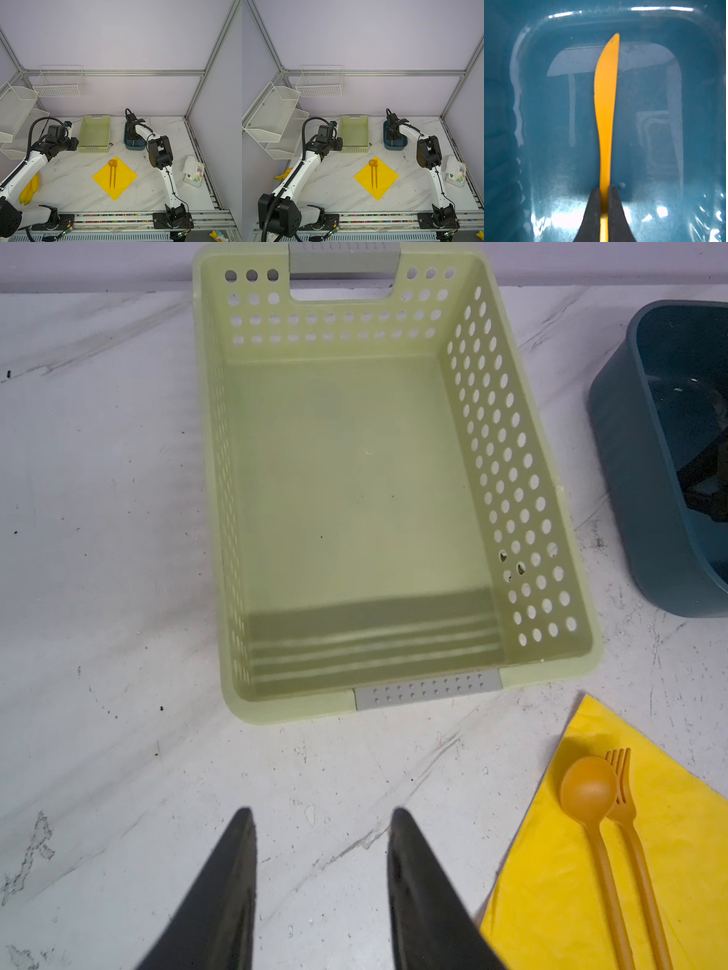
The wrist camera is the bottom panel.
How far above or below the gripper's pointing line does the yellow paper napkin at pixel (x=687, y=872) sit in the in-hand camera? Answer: 19.0 cm down
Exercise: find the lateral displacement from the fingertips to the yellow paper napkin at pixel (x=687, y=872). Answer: 24.8 cm to the right
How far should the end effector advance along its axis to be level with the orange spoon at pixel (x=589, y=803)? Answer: 12.5 cm
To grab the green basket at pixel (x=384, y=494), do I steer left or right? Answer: Right
